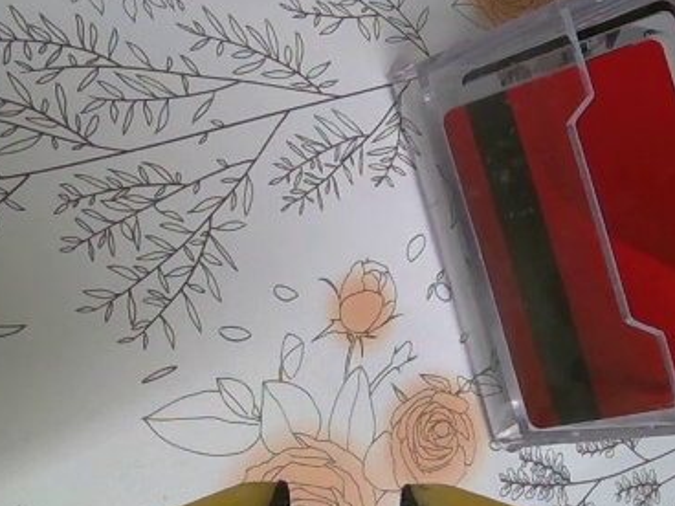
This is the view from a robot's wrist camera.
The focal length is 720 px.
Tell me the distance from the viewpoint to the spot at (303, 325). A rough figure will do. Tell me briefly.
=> Around 168 millimeters.
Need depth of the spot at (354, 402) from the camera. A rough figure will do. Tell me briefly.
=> 171 millimeters from the camera.
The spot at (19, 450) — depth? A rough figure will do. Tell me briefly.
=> The spot at (19, 450) sits about 135 millimeters away.
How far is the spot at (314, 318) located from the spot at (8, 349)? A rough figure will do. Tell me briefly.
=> Around 67 millimeters, point to point.
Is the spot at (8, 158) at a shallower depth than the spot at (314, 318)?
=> yes
